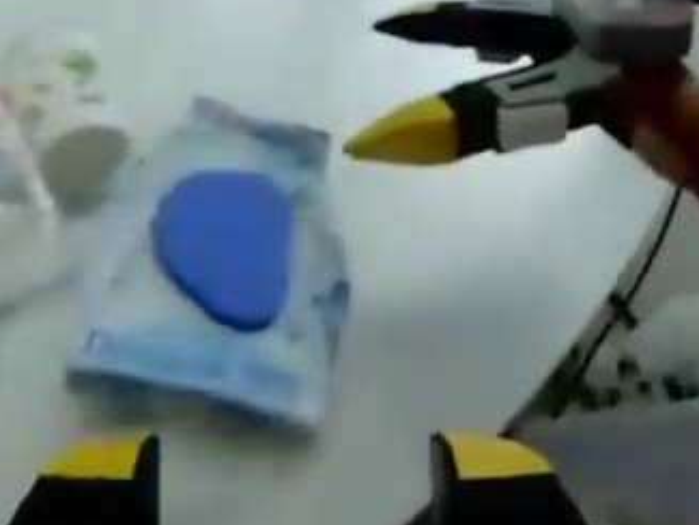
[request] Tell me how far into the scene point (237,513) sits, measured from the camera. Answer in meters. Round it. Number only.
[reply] 0.16
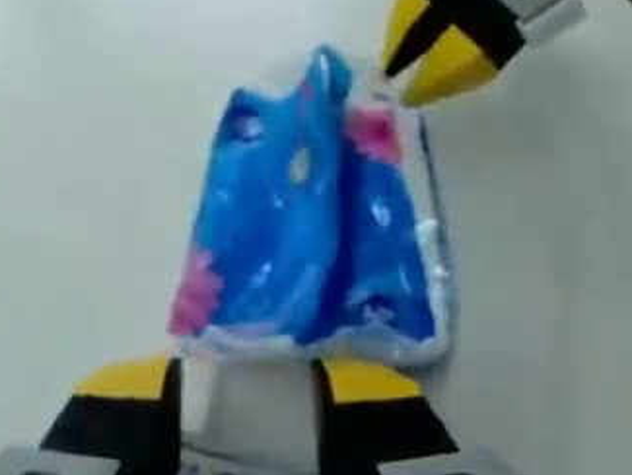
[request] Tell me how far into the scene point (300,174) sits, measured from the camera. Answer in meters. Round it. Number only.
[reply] 0.16
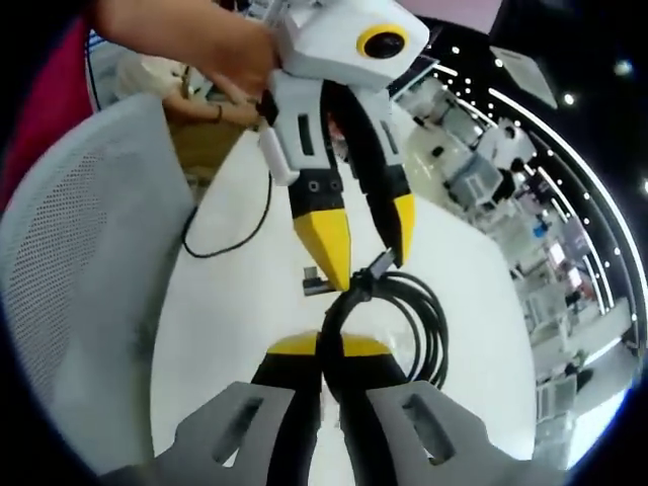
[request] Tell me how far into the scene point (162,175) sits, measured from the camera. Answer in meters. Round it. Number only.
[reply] 0.19
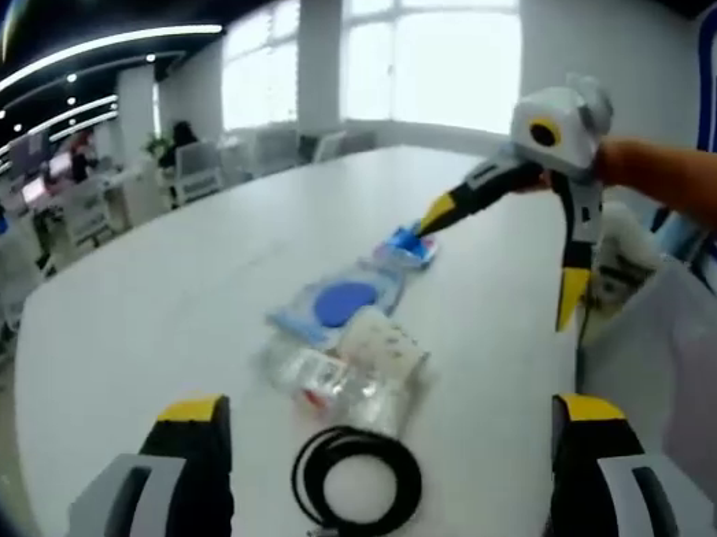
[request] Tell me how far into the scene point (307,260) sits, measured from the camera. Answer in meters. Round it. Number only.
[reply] 0.55
